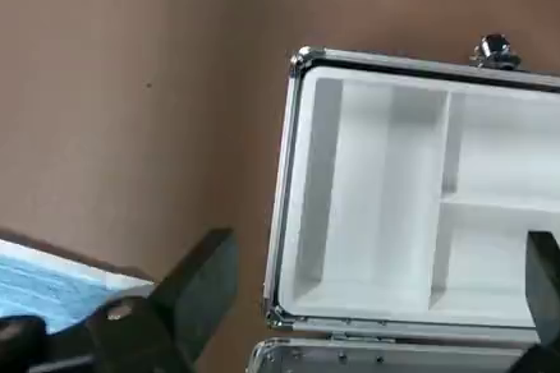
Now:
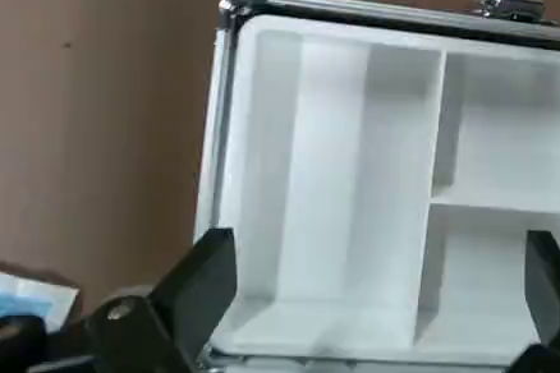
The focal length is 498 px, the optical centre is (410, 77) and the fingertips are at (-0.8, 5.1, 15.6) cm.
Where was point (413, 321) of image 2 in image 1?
[428, 292]
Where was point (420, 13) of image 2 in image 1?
[432, 65]
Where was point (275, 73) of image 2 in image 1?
[325, 107]
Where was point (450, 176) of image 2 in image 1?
[455, 183]
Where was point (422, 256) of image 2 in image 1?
[434, 244]
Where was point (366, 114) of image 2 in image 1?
[390, 137]
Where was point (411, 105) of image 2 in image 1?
[424, 130]
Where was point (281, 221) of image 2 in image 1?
[327, 219]
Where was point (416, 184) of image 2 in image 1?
[429, 189]
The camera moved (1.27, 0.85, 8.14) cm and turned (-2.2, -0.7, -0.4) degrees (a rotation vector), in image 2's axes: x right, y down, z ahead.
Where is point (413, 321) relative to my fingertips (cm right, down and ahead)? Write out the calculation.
Match in image 1: (428, 292)
Lens distortion: small
With the camera's turn undone = (428, 292) rotated by (2.2, 0.7, 0.4) degrees = (432, 270)
Disparity in y = 270 - 321 = -51 px
Pixels from centre = 270 - 77 = 193 px
Depth = (focal length * move down - pixels from centre * move ahead) / disparity = (498 * 0.85 - 193 * 8.14) / (-51) = (423.3 - 1571.02) / (-51) = -1147.72 / (-51) = 22.5 cm
Right of the camera = (x - centre x) * depth / focal length = (413 - 410) * 22.5 / 498 = 0.1 cm
Down from the camera = (y - centre y) * depth / focal length = (321 - 77) * 22.5 / 498 = 11.0 cm
From the fingertips = (right, down, depth) - fingertips = (0.1, 11.0, 22.5) - (-0.8, 5.1, 15.6) = (0.9, 5.9, 6.9) cm
Between the fingers? no
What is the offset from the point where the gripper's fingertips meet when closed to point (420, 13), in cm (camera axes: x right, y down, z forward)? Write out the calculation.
Match in image 1: (432, 65)
Lens distortion: small
With the camera's turn undone = (432, 65) rotated by (2.2, 0.7, 0.4) degrees = (438, 46)
Disparity in y = 46 - 13 = 33 px
Pixels from centre = 46 - 77 = -31 px
Depth = (focal length * move down - pixels from centre * move ahead) / disparity = (498 * 0.85 - (-31) * 8.14) / 33 = (423.3 - (-252.34)) / 33 = 675.64 / 33 = 20.5 cm
Right of the camera = (x - centre x) * depth / focal length = (420 - 410) * 20.5 / 498 = 0.4 cm
Down from the camera = (y - centre y) * depth / focal length = (13 - 77) * 20.5 / 498 = -2.6 cm
From the fingertips = (right, down, depth) - fingertips = (0.4, -2.6, 20.5) - (-0.8, 5.1, 15.6) = (1.2, -7.7, 4.9) cm
Between the fingers? no
